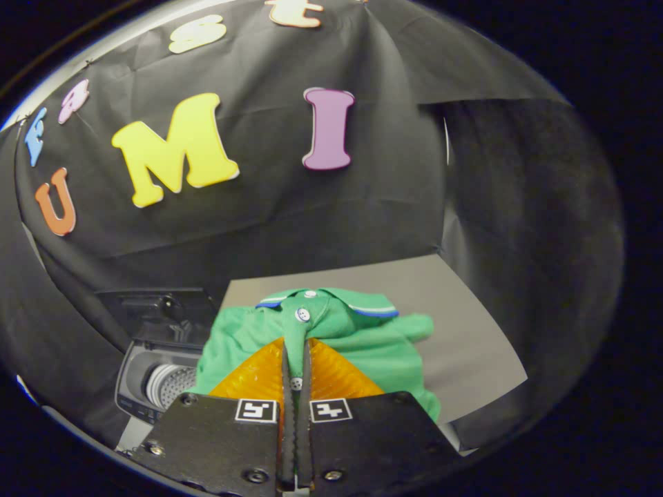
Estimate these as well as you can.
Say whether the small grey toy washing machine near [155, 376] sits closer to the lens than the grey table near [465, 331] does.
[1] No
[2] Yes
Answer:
[1] No
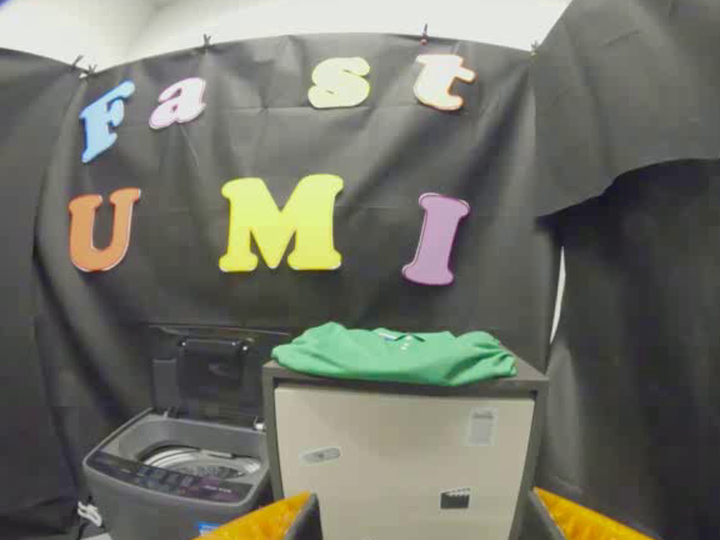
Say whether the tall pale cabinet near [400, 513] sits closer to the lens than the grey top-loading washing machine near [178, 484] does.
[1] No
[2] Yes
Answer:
[2] Yes
